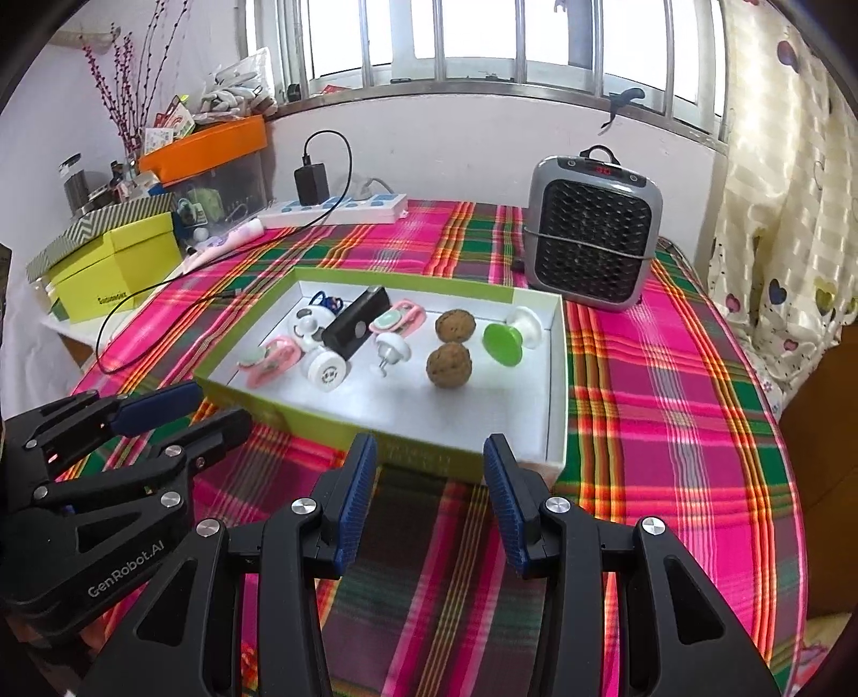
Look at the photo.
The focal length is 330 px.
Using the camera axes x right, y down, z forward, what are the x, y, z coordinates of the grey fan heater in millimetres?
(133, -115, 219)
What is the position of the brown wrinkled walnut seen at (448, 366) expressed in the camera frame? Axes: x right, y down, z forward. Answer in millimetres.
(13, 4, 202)
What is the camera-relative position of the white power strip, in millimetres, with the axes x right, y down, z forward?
(-58, -216, 430)
